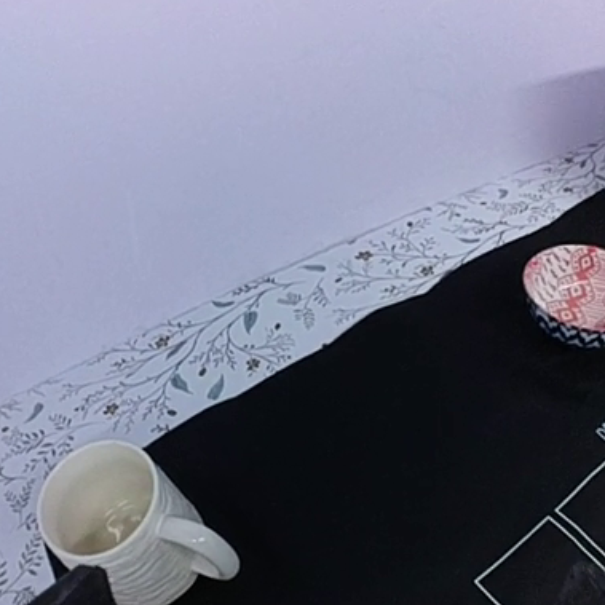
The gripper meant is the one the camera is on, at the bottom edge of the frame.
the cream mug at column 114, row 514 from gripper fingertips: 32.5 centimetres.
